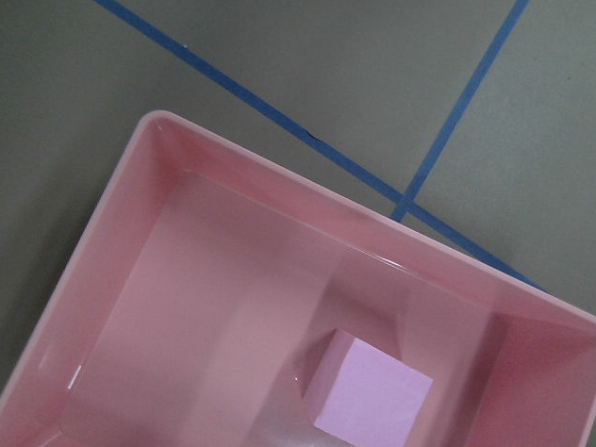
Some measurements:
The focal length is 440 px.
Point (111,230) and the light pink cube seen at (369,405) are 0.203 metres apart.
The distance of point (196,111) from point (229,173) is about 0.083 metres.
Measured point to point, point (504,244) and point (275,373) are 0.224 metres apart.
From the lens, the light pink cube seen at (369,405) is about 0.294 metres away.
Taking depth into account, point (96,147) and point (226,152) are 0.146 metres apart.
